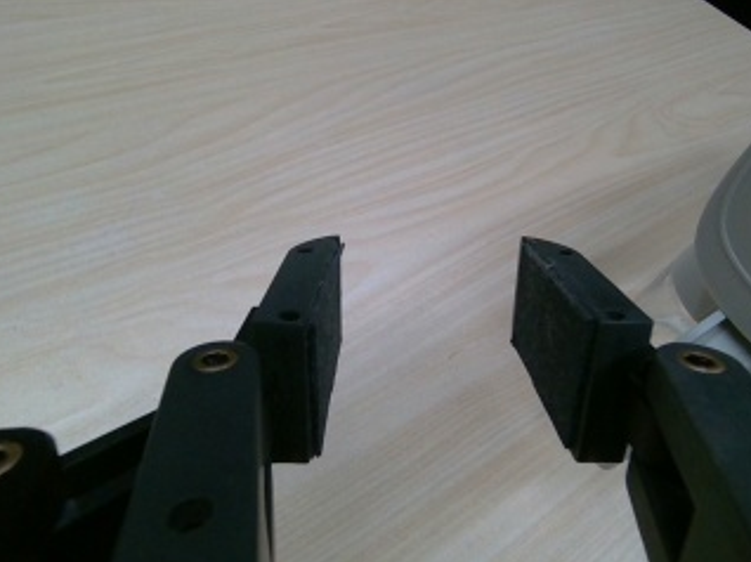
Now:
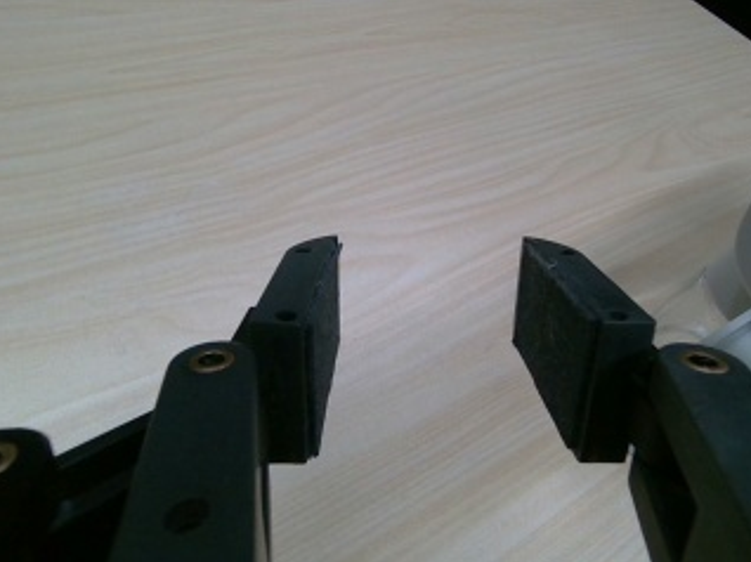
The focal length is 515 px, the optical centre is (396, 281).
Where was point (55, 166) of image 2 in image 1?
out of view
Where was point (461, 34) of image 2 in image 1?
[422, 22]
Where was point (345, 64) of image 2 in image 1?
[300, 61]
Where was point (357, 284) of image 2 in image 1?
hidden
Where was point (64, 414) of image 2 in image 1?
out of view
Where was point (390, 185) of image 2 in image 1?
[348, 187]
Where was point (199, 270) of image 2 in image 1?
[142, 291]
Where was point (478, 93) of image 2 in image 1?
[440, 84]
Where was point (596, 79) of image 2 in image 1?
[564, 62]
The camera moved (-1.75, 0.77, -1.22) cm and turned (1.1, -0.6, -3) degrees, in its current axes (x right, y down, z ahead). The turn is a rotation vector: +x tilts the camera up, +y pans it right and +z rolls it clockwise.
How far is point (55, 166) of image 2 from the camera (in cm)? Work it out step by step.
Match in image 1: out of view, so can't triangulate
Depth ≈ 24.8 cm
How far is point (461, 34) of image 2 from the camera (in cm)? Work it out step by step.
Match in image 1: (422, 22)
Lens distortion: small
Corrected for the turn = (422, 22) rotated by (-1.1, 0.6, 3) degrees = (440, 36)
Parallax in x = 440 - 461 = -21 px
Pixels from centre = 440 - 396 = 44 px
Depth = (focal length · move right - pixels from centre · move ahead) / parallax = (515 · (-1.75) - 44 · (-1.22)) / (-21) = (-901.25 - (-53.68)) / (-21) = -847.57 / (-21) = 40.4 cm
